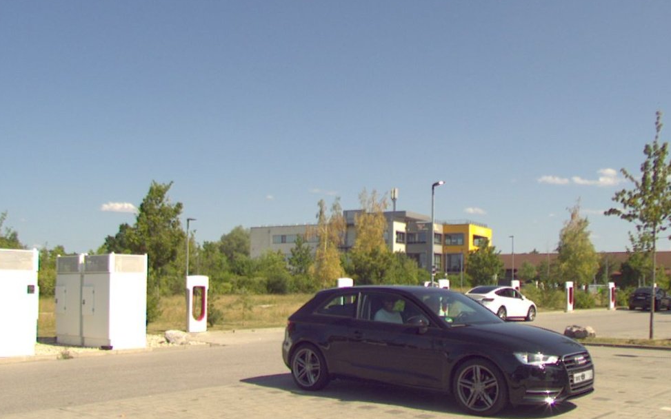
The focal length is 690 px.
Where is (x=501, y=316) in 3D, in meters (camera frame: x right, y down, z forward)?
(2.18, 1.38, 9.03)

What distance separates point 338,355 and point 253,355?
6.53 meters

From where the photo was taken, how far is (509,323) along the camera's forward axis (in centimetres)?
844

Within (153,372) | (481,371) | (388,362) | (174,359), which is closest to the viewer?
(481,371)

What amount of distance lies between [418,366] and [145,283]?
35.0ft

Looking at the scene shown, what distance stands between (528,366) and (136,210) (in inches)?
1028

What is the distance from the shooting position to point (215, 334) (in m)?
21.7

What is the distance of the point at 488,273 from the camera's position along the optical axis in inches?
2452

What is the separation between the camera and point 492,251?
63429 mm

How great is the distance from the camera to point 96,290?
1656cm

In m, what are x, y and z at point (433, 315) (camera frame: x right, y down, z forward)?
(1.33, 1.41, 9.35)

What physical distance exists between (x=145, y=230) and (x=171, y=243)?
50.6 inches

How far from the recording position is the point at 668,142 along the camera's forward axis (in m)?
16.7

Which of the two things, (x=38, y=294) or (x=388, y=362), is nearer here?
(x=388, y=362)

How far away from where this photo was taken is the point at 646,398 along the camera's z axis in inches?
336

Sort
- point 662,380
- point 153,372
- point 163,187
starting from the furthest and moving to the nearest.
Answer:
point 163,187 > point 153,372 > point 662,380

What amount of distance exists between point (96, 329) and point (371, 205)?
149ft

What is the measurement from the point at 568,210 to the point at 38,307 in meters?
65.0

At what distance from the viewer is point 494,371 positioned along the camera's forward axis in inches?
294

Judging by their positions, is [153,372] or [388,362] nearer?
[388,362]

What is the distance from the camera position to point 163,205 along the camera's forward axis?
30010 mm

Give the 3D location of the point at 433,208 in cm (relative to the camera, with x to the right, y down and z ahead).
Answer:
(441, 0, 3133)

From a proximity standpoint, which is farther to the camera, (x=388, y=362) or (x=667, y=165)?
(x=667, y=165)
